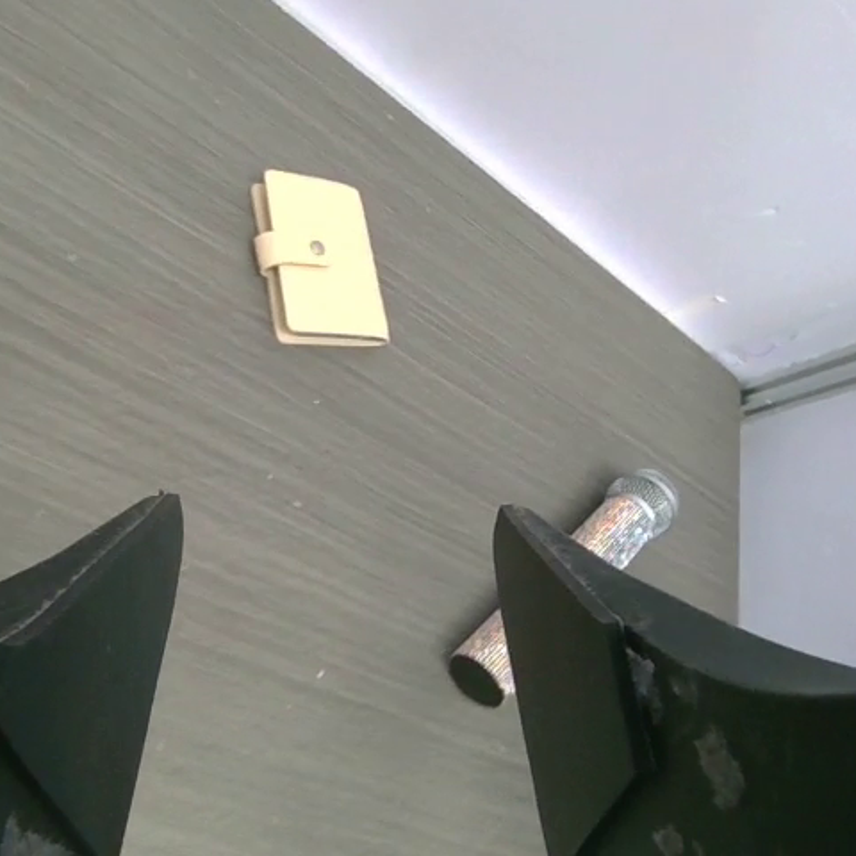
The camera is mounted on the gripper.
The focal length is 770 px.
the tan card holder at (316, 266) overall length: 10.9 centimeters
